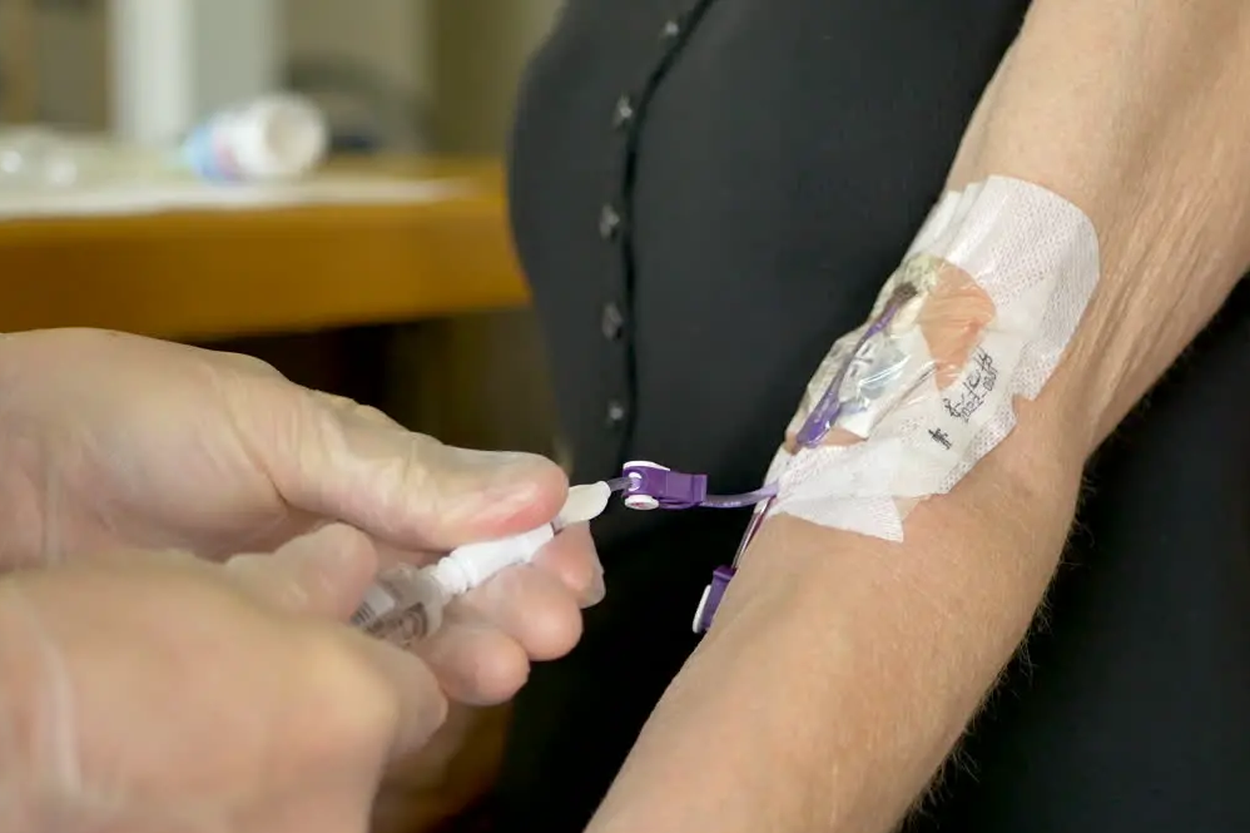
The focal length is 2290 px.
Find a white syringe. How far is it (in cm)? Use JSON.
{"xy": [459, 574], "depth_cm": 62.5}
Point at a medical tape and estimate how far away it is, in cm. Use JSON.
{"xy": [941, 357], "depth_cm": 66.1}
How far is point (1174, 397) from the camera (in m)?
0.74
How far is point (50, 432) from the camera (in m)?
0.69
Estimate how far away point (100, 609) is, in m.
0.52
